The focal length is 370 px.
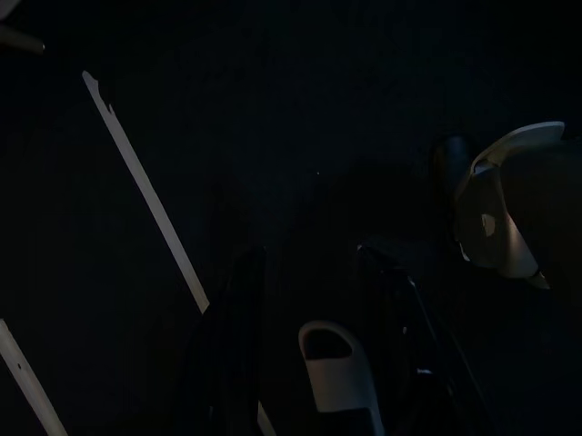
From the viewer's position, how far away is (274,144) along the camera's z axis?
2.097 feet

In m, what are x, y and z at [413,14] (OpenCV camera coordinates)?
(0.183, -0.308, 0.559)

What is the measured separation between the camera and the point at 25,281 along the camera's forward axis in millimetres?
872

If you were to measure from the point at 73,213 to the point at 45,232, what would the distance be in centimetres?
10.3

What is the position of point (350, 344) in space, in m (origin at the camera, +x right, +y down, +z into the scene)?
(0.101, 0.228, 0.654)

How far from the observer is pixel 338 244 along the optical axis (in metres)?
0.65

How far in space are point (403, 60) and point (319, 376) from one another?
1.799 feet

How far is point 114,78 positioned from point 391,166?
0.54 meters

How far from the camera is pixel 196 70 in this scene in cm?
64.2

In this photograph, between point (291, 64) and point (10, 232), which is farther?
point (10, 232)

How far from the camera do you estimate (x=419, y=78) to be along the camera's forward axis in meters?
0.57

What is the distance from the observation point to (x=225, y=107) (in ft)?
2.11

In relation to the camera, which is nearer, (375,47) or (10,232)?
(375,47)

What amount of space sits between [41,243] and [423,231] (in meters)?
0.83

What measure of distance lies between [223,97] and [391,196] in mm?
335

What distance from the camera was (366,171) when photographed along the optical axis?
617 mm

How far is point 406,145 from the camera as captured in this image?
0.60 m

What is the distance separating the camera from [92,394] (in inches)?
34.55

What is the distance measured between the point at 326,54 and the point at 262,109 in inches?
5.40

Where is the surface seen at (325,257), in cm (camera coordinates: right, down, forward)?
(5.6, 7.4, 66.3)

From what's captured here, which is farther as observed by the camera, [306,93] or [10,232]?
[10,232]
